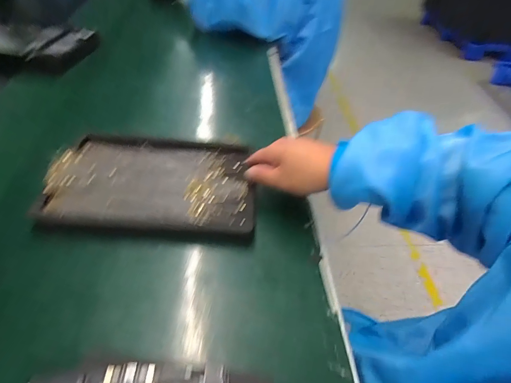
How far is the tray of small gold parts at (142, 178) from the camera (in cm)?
37.8
